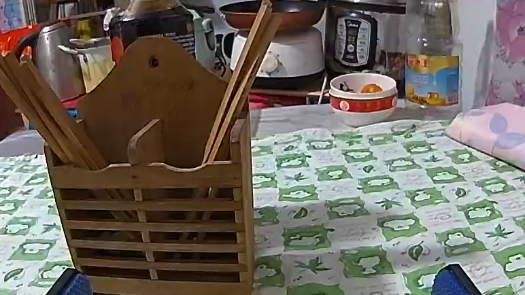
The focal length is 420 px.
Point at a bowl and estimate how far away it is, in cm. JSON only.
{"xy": [358, 109], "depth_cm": 67.3}
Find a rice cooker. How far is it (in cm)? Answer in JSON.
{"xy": [365, 7], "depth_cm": 87.4}
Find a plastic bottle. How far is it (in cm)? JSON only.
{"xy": [433, 54], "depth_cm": 68.5}
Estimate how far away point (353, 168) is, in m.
0.525
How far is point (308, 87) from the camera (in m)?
0.953
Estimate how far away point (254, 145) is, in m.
0.628
